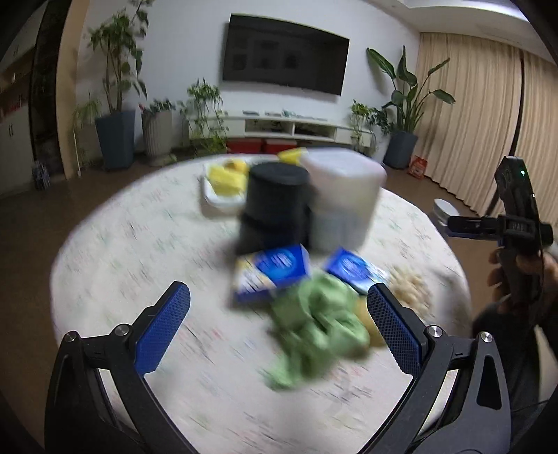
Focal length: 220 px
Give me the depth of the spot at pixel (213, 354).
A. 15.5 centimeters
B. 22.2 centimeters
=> A
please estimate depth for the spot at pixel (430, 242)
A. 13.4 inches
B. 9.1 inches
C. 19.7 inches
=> A
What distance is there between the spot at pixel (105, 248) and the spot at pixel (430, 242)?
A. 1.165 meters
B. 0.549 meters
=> B
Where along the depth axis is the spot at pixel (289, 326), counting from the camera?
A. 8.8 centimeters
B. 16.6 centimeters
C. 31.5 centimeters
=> B
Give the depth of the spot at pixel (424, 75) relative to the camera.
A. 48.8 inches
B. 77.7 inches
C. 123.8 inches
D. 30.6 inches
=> B
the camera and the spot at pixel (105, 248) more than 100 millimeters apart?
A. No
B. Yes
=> B
